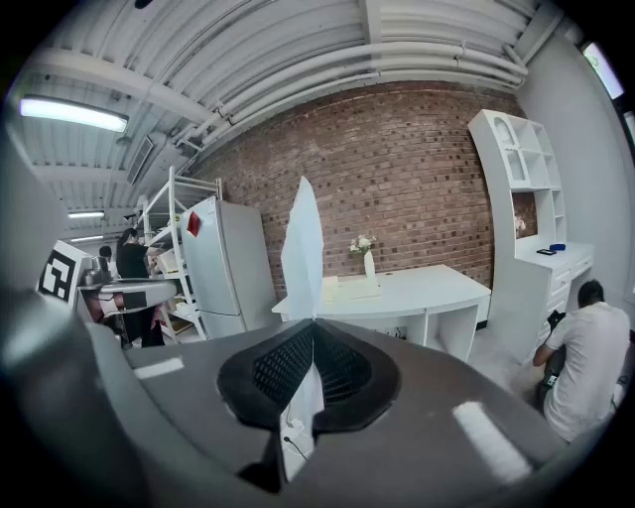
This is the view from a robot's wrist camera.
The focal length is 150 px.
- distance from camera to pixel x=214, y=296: 0.99 meters
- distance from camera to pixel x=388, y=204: 1.14 meters
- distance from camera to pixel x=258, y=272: 1.26 meters
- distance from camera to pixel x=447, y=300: 0.58 meters
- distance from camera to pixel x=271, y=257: 1.50 meters
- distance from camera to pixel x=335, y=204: 1.26 meters
